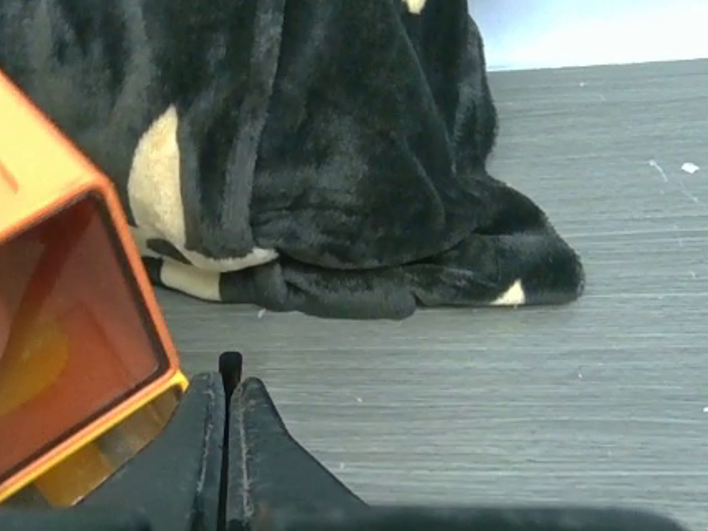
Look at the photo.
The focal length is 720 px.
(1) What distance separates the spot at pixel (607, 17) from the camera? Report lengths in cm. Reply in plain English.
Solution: About 51.1 centimeters from the camera.
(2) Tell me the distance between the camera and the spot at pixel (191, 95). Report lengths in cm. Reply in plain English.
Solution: Its depth is about 29.6 centimeters.
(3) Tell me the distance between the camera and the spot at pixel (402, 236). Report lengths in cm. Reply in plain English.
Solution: Somewhere near 35.5 centimeters.
